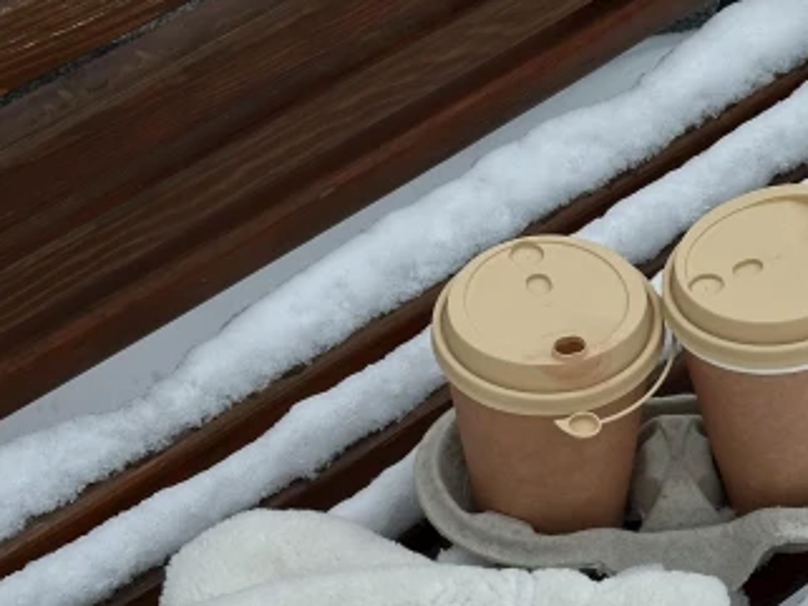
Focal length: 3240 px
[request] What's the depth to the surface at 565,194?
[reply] Its depth is about 150.0 centimetres.
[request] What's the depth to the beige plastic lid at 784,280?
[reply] 120.8 centimetres, roughly.
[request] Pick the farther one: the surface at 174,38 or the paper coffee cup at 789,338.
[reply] Looks like the surface at 174,38.
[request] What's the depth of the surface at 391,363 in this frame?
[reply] Approximately 140.5 centimetres.
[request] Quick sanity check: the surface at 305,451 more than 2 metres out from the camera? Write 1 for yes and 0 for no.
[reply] 0
